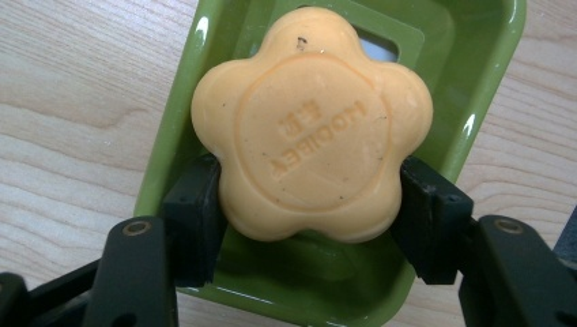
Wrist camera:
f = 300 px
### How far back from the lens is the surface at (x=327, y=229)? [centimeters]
~7.7 centimeters

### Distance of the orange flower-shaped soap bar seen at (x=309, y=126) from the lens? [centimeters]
~7.0 centimeters

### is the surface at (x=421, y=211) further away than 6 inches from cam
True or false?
false

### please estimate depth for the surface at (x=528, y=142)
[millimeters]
~136 millimeters

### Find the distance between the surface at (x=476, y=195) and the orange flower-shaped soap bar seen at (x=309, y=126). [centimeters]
~11.0 centimeters

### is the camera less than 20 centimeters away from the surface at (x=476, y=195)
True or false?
true

